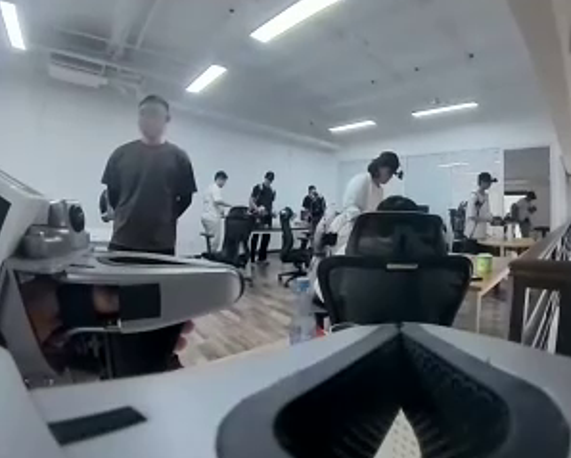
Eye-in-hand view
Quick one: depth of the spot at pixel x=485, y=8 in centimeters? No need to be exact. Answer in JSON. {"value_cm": 220}
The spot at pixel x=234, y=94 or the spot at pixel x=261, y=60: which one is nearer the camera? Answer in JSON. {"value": "spot at pixel x=261, y=60"}
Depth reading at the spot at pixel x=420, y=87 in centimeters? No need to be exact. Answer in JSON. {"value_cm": 463}
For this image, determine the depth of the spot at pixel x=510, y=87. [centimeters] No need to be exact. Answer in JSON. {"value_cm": 366}
